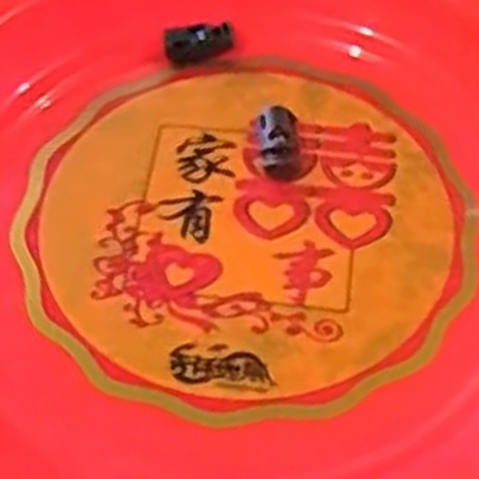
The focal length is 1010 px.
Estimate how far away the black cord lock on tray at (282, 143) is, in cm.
36.4
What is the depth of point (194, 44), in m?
0.394
